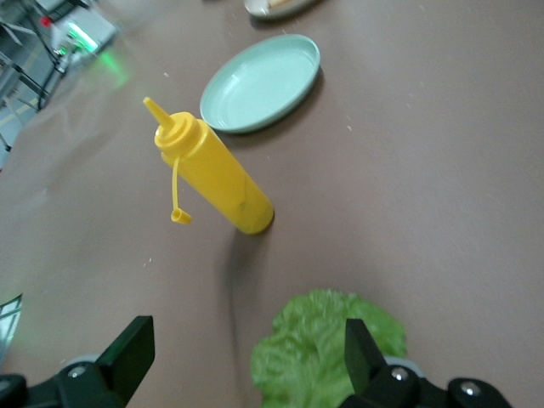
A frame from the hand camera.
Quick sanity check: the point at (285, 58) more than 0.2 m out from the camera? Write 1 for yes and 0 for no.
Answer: 1
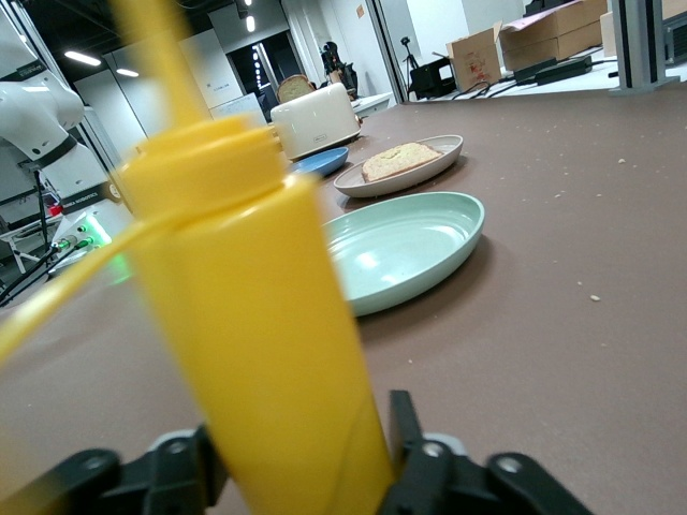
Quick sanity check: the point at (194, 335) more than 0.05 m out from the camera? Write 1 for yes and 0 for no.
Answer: 1
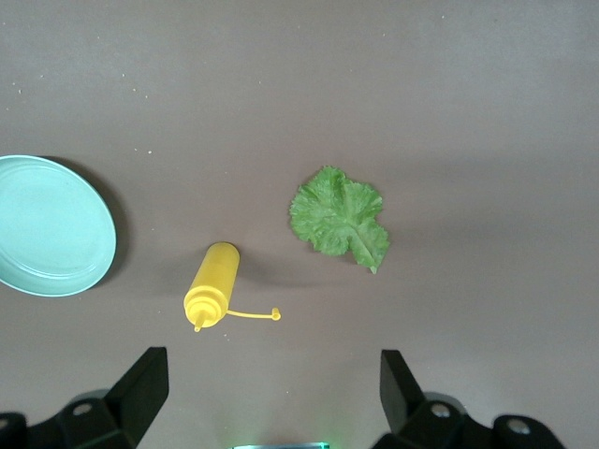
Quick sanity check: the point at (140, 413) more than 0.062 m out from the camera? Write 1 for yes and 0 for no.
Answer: 1
